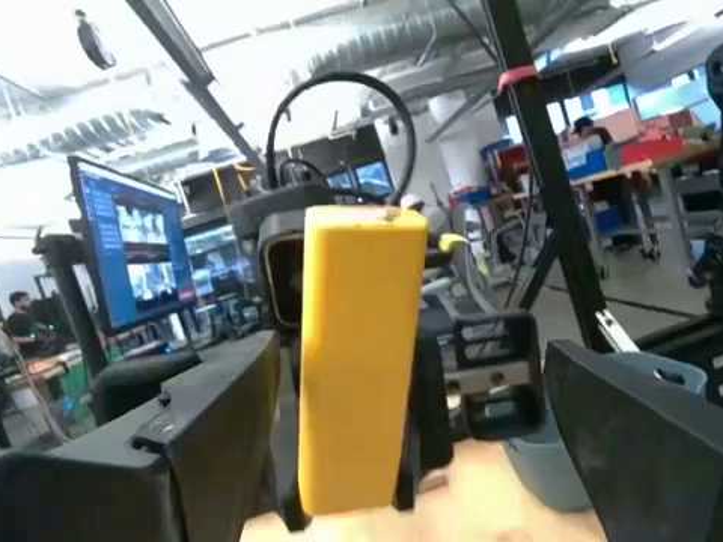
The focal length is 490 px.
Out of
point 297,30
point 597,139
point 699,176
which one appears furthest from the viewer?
point 297,30

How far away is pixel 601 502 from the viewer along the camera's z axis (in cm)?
8.4

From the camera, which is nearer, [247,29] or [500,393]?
[500,393]

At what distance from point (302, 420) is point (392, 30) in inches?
184.30

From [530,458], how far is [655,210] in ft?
13.225

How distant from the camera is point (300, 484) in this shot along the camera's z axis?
0.119m

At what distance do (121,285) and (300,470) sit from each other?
4.131 ft

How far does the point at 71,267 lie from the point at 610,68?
580.7 centimetres

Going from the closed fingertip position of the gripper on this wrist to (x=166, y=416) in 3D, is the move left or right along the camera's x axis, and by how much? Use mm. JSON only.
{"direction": "left", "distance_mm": 42}

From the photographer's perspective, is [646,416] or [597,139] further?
[597,139]

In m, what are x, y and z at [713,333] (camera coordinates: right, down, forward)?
(0.505, 0.090, 0.674)

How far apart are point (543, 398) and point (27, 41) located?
4473 mm

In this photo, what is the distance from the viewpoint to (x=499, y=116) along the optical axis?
5368 mm

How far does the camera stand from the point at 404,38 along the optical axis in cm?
434.4

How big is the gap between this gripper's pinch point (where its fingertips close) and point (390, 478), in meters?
0.033

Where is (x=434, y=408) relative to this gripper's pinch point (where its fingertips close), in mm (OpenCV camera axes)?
(15, 35, 85)

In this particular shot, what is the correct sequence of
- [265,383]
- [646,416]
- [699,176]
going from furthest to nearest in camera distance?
[699,176]
[265,383]
[646,416]

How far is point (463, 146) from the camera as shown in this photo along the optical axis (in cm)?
538.9

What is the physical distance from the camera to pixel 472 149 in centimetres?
538.3

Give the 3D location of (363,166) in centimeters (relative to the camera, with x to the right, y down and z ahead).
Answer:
(3.2, -118.8, 556.9)

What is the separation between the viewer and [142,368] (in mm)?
194

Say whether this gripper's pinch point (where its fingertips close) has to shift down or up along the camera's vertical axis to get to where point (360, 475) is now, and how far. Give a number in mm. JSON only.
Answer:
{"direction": "down", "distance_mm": 29}

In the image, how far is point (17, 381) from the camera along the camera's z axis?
3.836m

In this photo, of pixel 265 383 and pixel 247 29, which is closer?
pixel 265 383

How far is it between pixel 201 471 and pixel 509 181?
18.046 feet

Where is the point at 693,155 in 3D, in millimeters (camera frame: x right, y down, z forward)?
(2259, -784, 3210)

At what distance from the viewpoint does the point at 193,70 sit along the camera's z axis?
9.238 ft
